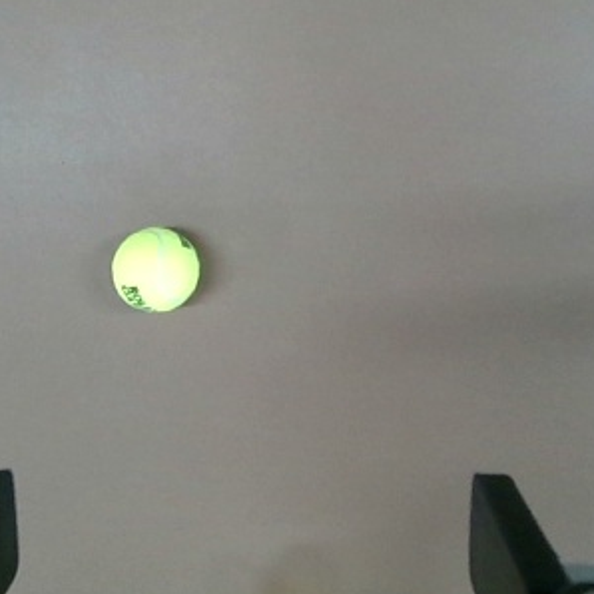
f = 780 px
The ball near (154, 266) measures 66 mm across.
